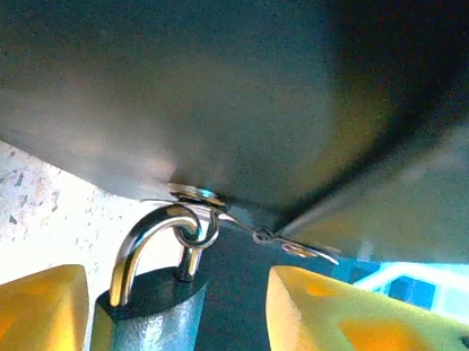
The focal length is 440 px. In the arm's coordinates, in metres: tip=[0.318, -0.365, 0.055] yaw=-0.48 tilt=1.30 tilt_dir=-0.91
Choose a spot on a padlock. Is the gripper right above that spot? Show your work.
Padlock: pixel (149, 330)
Going straight down, the gripper lands at: (175, 288)
Error right in the picture: about -0.011 m
Error up in the picture: about 0.004 m
Picture right, in the arm's axes = (cos(yaw), sin(yaw)) = (cos(-0.48), sin(-0.48)) = (0.887, -0.462)
Picture up, in the arm's axes = (-sin(yaw), cos(yaw)) = (0.462, 0.887)
Move = error right * picture right + error up * picture up = -0.011 * (0.887, -0.462) + 0.004 * (0.462, 0.887) = (-0.008, 0.009) m
Target = tip + move = (0.318, -0.365) + (-0.008, 0.009) = (0.310, -0.356) m
Length of the move = sqrt((-0.008)^2 + 0.009^2) = 0.012 m
Lined up (within 0.02 m)? 0.012 < 0.02, so yes
